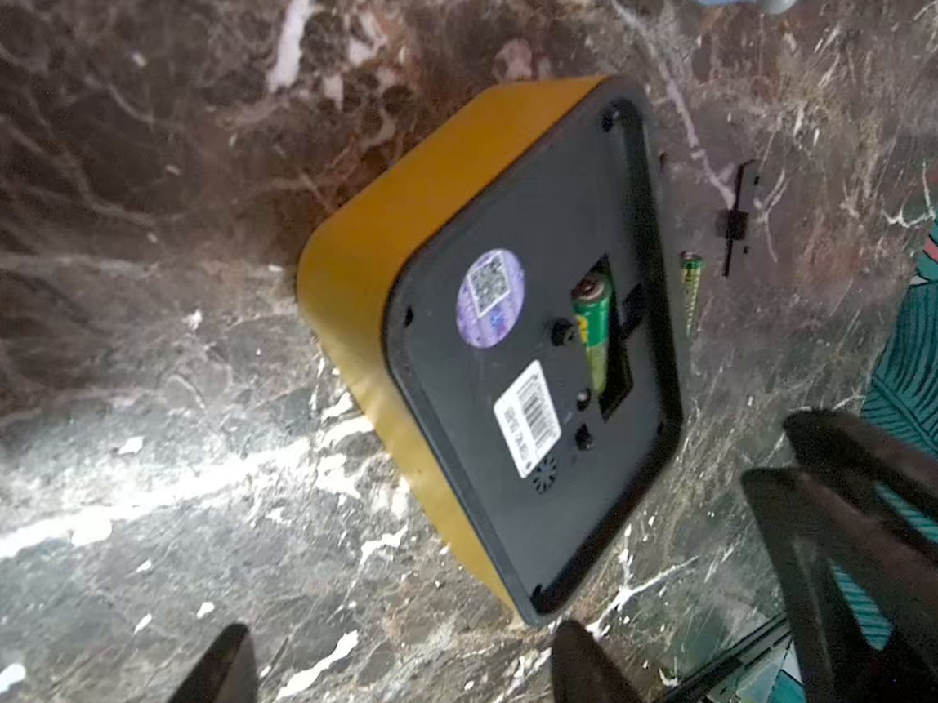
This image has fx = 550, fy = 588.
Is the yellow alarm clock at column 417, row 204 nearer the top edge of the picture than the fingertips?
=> yes
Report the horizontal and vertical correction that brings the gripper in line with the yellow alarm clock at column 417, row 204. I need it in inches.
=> right 0 inches, up 2 inches
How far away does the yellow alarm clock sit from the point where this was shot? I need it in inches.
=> 5 inches
